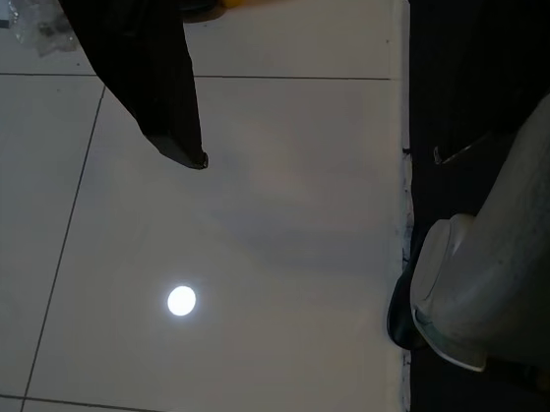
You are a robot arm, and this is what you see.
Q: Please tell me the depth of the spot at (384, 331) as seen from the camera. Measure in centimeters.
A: 54.4 centimeters
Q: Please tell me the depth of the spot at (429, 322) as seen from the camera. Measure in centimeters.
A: 31.8 centimeters
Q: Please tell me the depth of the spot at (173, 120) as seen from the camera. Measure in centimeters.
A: 8.6 centimeters
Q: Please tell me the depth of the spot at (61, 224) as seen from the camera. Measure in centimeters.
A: 65.1 centimeters
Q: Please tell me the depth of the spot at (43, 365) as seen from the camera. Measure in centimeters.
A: 57.5 centimeters
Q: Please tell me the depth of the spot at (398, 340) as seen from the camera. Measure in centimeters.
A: 52.0 centimeters
